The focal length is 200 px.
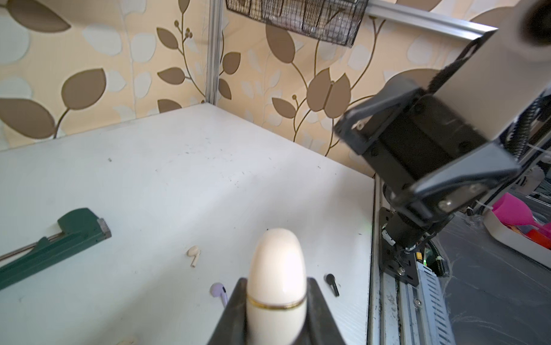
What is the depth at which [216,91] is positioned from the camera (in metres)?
0.853

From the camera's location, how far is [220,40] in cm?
76.6

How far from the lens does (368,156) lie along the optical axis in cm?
19.2

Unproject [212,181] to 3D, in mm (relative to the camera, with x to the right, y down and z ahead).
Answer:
(-141, 19, 454)

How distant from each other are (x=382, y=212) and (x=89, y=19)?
788 millimetres

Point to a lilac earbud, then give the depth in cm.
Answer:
[219, 290], 27.5 cm

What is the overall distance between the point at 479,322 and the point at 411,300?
4.60 inches

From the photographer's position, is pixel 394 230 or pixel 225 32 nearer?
pixel 394 230

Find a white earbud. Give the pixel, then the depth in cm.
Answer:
(193, 253), 30.9 cm

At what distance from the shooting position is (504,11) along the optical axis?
1.481 feet

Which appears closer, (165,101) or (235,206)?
(235,206)

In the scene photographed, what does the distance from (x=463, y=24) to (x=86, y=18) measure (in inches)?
33.24

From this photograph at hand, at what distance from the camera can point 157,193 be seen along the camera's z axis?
0.390 metres

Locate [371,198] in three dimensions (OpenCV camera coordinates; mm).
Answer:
(266, 66, 560)

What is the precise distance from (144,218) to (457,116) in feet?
1.383

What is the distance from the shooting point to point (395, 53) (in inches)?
22.23

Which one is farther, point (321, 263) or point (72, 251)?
point (321, 263)

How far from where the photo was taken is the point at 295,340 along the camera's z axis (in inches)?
2.71

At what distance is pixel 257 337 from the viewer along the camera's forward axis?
0.223ft
